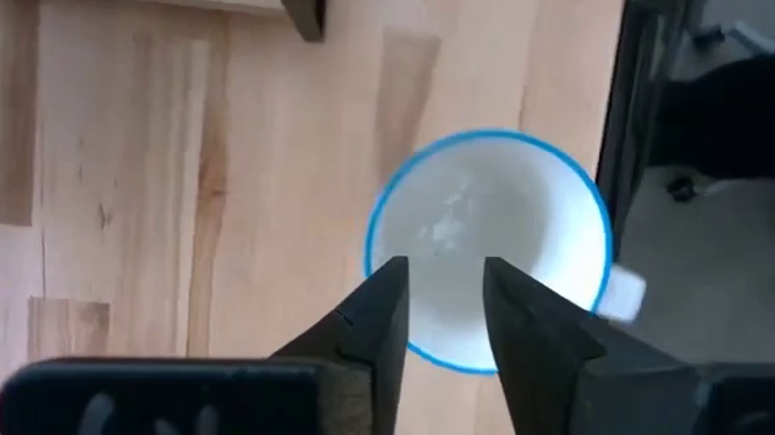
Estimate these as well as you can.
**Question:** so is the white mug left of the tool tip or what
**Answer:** No.

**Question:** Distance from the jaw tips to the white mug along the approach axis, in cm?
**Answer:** Around 5 cm forward.

